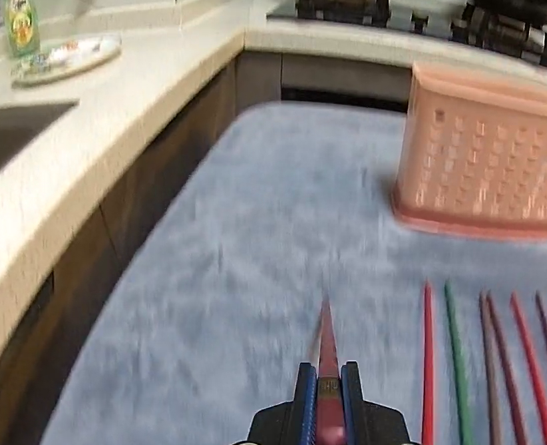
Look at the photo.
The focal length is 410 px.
Point 445,70: less than 10 centimeters from camera?
no
What distance is point 117,198 from the camera at? No need to be exact.
44 centimeters
For the pink perforated utensil holder at 490,162 and the green soap bottle at 20,12, whose distance to the camera is larger?
the green soap bottle
Compare the depth of point 361,50 and point 423,253. Which is farther?
point 361,50
At what distance from the camera does the blue cloth at 227,301 appear? No need to be exact.
32 centimeters
From this vantage point, how far off is point 308,284? No need to be exact.
33 centimeters
In this picture, how far from the camera is point 532,324? No need to be exact.
28 centimeters
Point 493,216 is how far from the camera? No need to be exact.
36 centimeters
